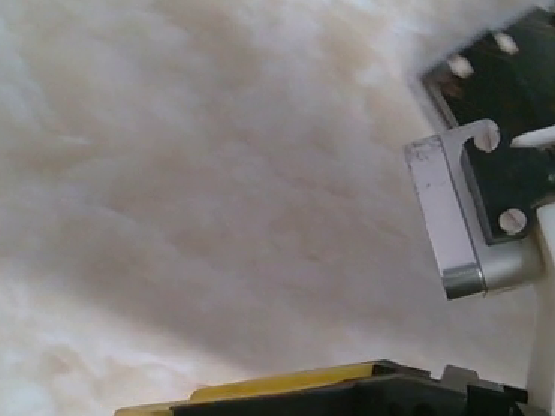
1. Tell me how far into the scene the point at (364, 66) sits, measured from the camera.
Roughly 39.1 centimetres from the viewpoint.
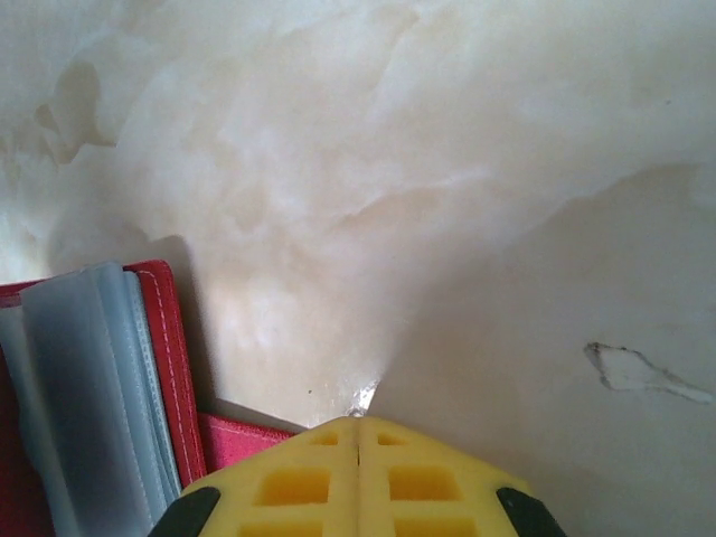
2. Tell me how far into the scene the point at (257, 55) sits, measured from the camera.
Roughly 9.4 centimetres from the viewpoint.
